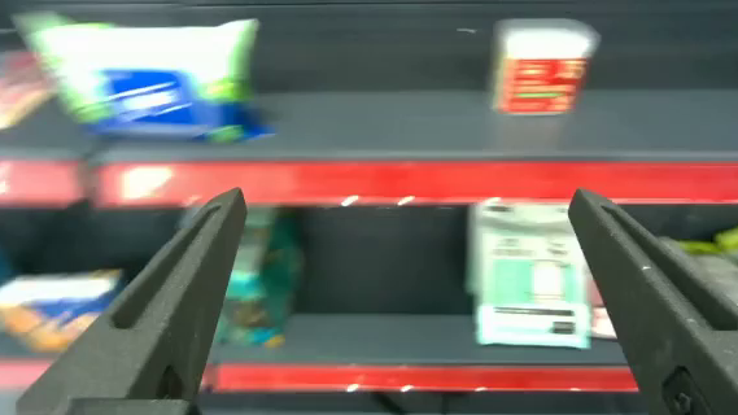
Prompt: Depth reading at the surface at column 725, row 388?
Response: About 68 millimeters

Prompt: Camera distance of the surface at column 459, row 230?
Response: About 776 millimeters

Prompt: What's the camera depth reading for the surface at column 74, row 285?
Response: About 650 millimeters

Prompt: Which sits closer to the camera, the surface at column 427, row 326 or the surface at column 306, row 171, in this frame?
Response: The surface at column 306, row 171

Prompt: distance camera the surface at column 637, row 122
Response: About 428 millimeters

